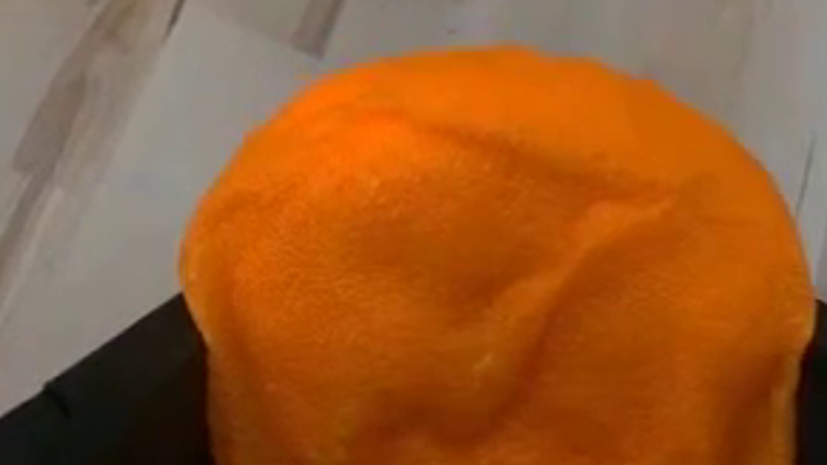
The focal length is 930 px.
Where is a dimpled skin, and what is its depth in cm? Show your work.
Position in the image: (494, 263)
Edge pixels: (209, 349), (802, 349)
Span in the image = 802 - 209 = 593 px
Physical span ≈ 5.6 cm
Depth = focal length × physical span / span in the image = 930 × 5.6 / 593 = 8.8 cm
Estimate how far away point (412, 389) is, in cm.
8.1
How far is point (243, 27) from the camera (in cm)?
27.4
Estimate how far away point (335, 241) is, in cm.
8.1
